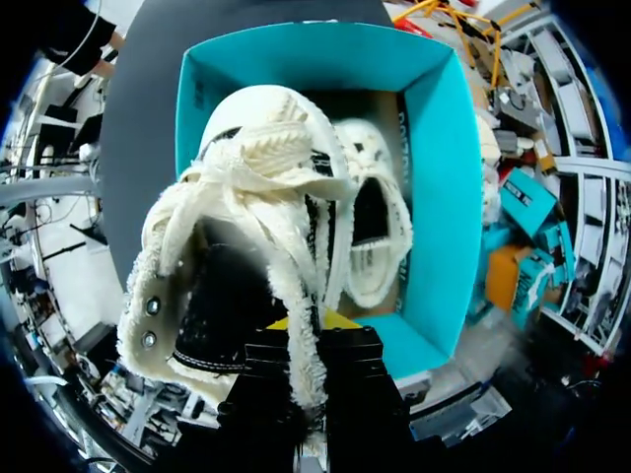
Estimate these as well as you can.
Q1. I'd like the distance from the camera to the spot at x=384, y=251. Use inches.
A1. 10.9 in

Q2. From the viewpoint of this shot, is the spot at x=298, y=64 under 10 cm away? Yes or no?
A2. no

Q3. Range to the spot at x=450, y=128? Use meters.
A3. 0.183 m

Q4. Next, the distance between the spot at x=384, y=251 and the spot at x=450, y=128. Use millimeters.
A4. 185 mm

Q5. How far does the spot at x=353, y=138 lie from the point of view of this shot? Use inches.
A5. 9.2 in

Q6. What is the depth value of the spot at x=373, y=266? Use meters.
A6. 0.300 m

